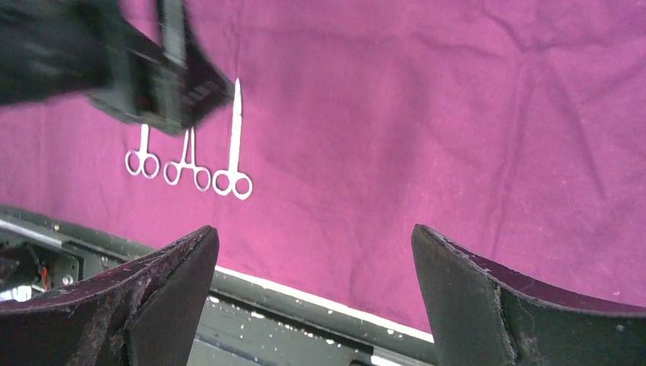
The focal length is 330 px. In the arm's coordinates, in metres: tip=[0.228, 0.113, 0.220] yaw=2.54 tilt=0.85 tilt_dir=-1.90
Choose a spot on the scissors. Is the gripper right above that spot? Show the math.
Scissors: at (234, 175)
Spot straight below the gripper: (375, 194)
Gap right in the image ~ -0.169 m
Gap up in the image ~ 0.016 m
Image right, in the arm's axes = (cos(yaw), sin(yaw)) = (cos(2.54), sin(2.54)) = (-0.824, 0.566)
Image up, in the arm's axes = (-sin(yaw), cos(yaw)) = (-0.566, -0.824)
Move = gap right * image right + gap up * image up = -0.169 * (-0.824, 0.566) + 0.016 * (-0.566, -0.824) = (0.130, -0.109) m
Target = tip + move = (0.228, 0.113) + (0.130, -0.109) = (0.358, 0.004) m
Distance to move = sqrt(0.130**2 + (-0.109)**2) = 0.170 m
Lined up (within 0.02 m)? 0.170 >= 0.02, so no
